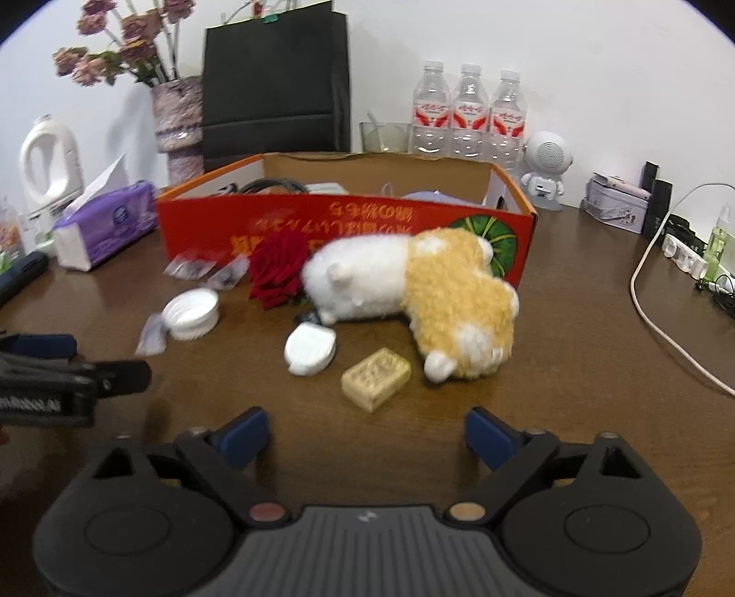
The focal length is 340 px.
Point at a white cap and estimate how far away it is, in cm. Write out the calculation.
Location: (310, 349)
Endpoints: (301, 375), (317, 325)
Apparent size = sqrt((317 - 301)^2 + (375 - 325)^2) = 52 px
True size ≈ 3.1 cm
Depth = focal length * true size / apparent size = 340 * 3.1 / 52 = 20.3 cm
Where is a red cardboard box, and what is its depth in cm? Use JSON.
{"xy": [197, 220], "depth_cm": 25.9}
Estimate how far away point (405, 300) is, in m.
0.199
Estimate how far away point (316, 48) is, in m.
0.382
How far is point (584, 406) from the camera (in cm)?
16.7
